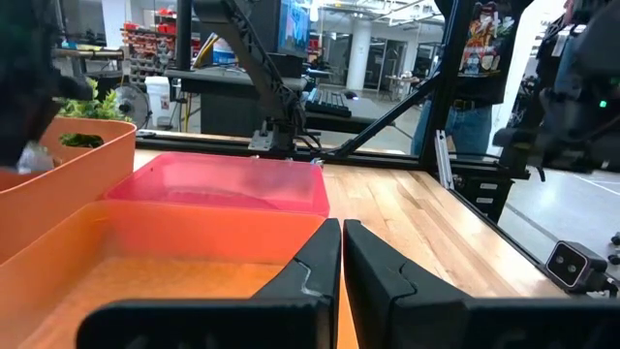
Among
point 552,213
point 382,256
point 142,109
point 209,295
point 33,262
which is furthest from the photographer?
point 142,109

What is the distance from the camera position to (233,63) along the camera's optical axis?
1285mm

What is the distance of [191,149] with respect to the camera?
71.9cm

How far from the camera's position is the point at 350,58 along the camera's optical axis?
435.7 cm

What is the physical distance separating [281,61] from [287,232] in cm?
50.6

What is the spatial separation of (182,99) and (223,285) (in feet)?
2.959

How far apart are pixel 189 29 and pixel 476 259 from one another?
3.452 ft

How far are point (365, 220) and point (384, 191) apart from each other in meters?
0.128

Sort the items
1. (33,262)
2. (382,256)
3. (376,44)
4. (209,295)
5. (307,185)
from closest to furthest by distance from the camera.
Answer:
(382,256), (33,262), (209,295), (307,185), (376,44)

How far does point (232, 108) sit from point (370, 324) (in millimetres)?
2407

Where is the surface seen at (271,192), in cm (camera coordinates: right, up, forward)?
(-6.9, -2.5, 53.1)

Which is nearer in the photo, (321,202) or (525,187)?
(321,202)

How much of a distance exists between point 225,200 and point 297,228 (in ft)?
0.689

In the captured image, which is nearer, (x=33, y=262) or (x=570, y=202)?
(x=33, y=262)

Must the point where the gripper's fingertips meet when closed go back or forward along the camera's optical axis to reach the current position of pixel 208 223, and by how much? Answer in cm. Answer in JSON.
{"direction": "forward", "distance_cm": 23.9}

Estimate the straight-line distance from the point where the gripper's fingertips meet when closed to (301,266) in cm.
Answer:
4.1

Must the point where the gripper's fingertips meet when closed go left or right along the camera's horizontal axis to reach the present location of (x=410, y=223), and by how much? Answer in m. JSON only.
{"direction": "right", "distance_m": 0.148}

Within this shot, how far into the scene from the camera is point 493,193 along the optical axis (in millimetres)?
767

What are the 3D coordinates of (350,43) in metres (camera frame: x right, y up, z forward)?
(0.513, 1.843, 4.284)

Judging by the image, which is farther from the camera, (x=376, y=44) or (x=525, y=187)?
(x=376, y=44)

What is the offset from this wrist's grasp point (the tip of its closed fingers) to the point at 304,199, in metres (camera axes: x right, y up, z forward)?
(-0.024, -0.017, 0.417)

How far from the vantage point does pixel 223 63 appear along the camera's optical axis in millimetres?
1247

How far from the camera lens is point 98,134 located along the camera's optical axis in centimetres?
43.3

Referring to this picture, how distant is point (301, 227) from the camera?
0.350m

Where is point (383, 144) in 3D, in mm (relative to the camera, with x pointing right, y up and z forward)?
(184, 86, 821)

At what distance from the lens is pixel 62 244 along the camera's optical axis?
28.7cm

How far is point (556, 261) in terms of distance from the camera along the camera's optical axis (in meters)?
0.400
